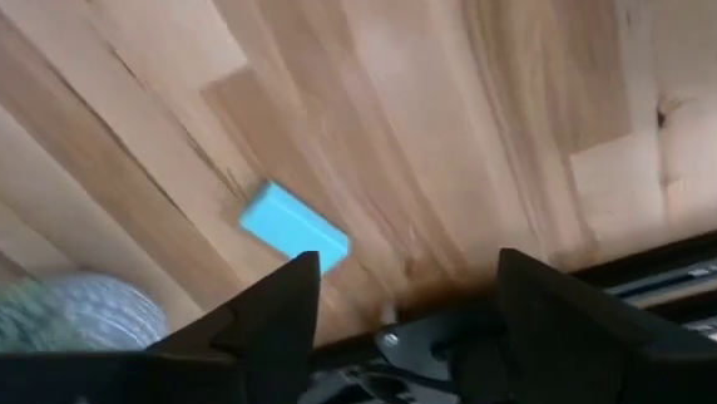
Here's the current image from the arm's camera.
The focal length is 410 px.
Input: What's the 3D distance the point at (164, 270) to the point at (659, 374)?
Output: 28.9 centimeters
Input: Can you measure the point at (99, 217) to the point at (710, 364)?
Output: 29.4 centimeters
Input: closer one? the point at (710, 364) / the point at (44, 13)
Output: the point at (710, 364)
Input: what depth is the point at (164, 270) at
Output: 28.2 centimeters
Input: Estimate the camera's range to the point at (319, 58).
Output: 19.7 centimeters
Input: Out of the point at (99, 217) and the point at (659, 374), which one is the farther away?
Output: the point at (99, 217)
